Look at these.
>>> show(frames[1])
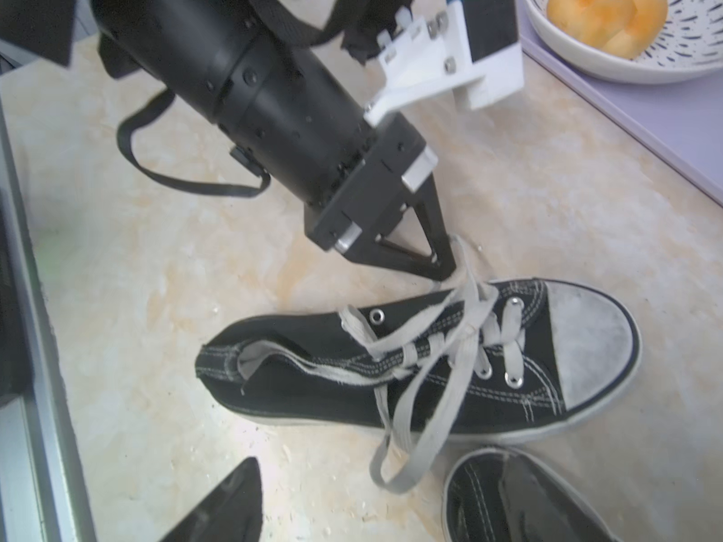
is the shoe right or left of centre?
Right
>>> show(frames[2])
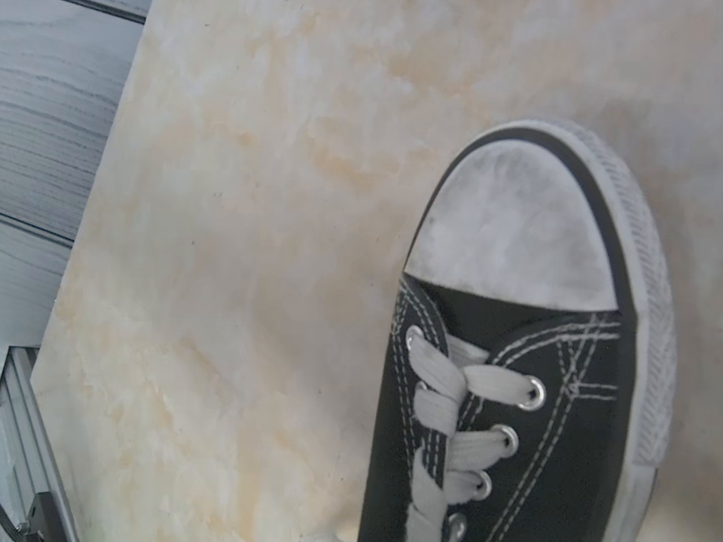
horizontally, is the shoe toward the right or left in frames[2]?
Right
